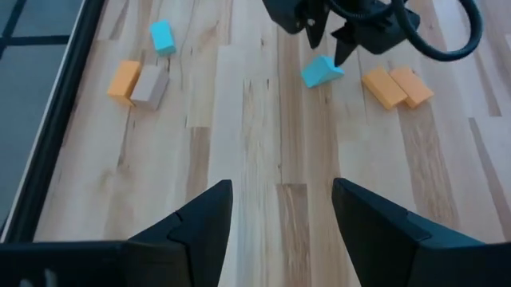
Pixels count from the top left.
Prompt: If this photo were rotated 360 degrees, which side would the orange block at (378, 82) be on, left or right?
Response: Right.

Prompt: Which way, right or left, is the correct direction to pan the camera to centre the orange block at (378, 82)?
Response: Right.

